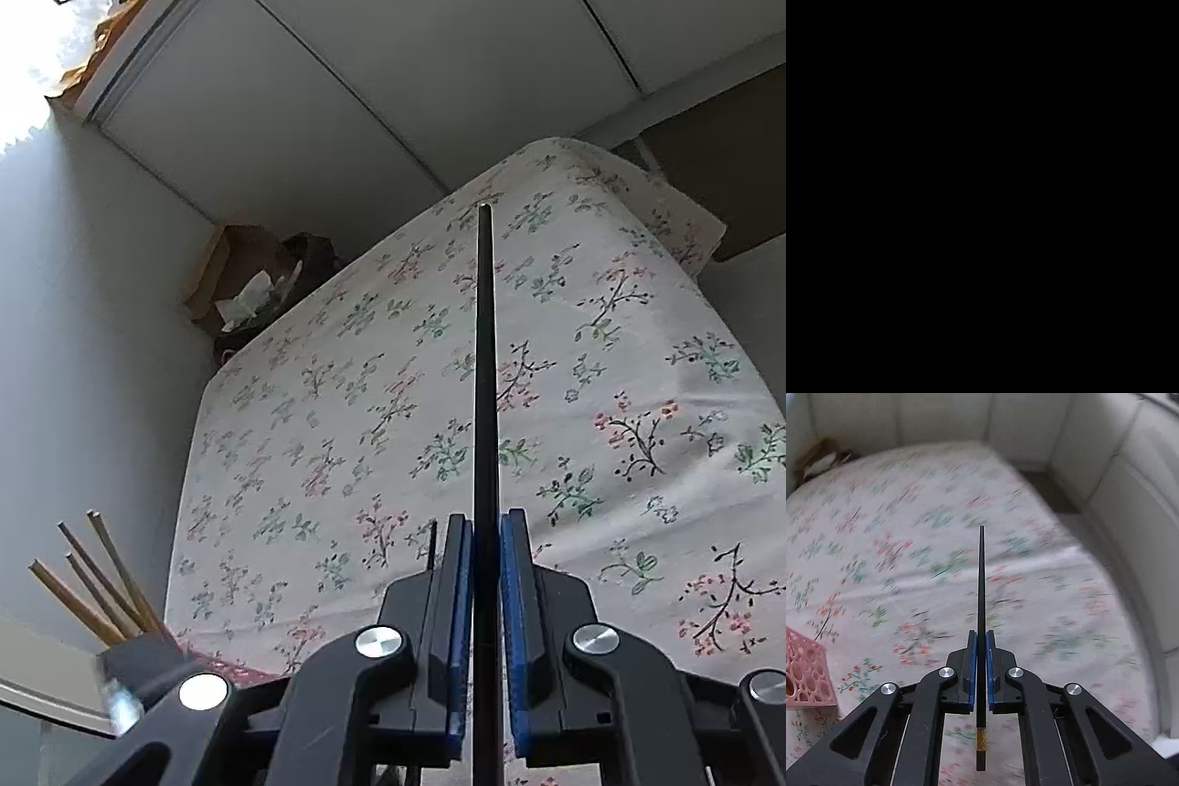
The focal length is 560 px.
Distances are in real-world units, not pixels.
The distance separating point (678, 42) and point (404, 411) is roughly 793mm.
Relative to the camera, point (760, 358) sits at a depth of 557mm.
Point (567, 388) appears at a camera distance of 349mm.
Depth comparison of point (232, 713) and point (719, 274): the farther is point (719, 274).
